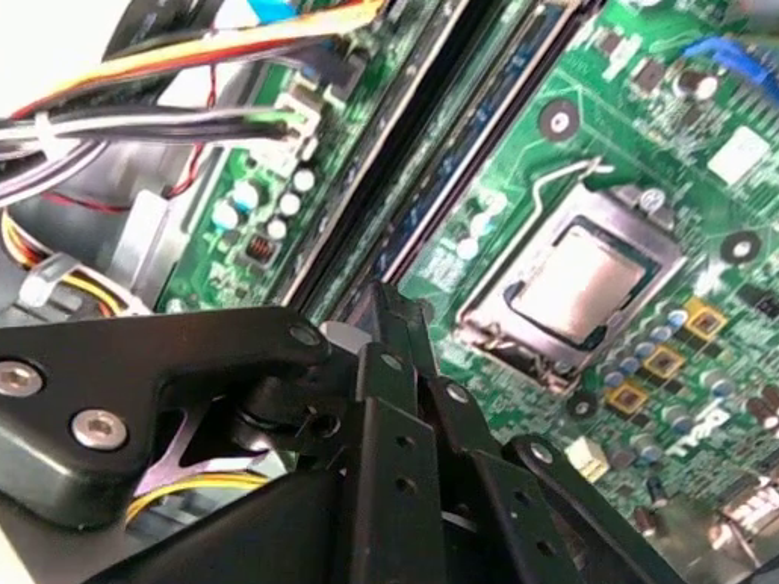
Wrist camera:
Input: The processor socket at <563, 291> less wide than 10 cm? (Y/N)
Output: Y
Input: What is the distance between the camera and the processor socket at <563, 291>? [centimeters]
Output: 19.7 cm
